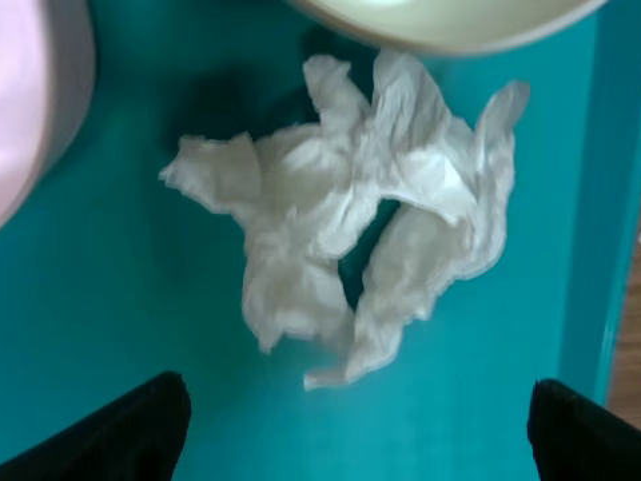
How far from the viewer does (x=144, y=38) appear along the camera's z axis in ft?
0.453

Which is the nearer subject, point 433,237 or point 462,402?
point 433,237

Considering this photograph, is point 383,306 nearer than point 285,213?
No

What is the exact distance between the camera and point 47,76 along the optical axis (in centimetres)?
9.6

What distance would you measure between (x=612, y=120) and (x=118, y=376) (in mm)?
217

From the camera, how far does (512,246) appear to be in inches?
6.59

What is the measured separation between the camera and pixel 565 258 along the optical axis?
0.555ft

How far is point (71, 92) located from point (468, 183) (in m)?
0.105

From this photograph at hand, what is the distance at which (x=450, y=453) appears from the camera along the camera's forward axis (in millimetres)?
217

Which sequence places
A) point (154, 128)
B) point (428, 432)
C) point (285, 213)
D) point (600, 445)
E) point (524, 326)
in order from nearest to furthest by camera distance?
point (600, 445)
point (285, 213)
point (154, 128)
point (524, 326)
point (428, 432)

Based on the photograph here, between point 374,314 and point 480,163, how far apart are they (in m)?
0.066

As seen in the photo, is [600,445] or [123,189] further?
[123,189]

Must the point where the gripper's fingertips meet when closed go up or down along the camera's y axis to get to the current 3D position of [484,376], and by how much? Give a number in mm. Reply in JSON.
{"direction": "down", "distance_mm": 29}

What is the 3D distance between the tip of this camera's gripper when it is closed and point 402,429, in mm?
132

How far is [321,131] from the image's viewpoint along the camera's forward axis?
0.126 m

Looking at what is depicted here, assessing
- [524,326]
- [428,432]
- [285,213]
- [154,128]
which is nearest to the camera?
[285,213]

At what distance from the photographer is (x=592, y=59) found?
13.7cm

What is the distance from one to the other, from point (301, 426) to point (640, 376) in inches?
6.71

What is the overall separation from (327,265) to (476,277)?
67mm

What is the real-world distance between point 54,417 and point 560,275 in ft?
0.752

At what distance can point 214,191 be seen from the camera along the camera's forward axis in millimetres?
126

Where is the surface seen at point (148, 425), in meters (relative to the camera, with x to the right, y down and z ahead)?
(-0.031, 0.033, 0.081)

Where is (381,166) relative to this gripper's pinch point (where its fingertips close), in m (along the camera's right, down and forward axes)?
(0.009, -0.054, 0.024)

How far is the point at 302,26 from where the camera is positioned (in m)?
0.135

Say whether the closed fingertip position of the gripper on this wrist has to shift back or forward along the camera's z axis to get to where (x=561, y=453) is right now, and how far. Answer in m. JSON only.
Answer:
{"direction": "back", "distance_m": 0.017}

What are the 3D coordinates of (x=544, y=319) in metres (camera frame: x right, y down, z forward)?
(0.099, 0.035, 0.182)

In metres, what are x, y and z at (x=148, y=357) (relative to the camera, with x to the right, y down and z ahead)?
(-0.072, 0.049, 0.189)
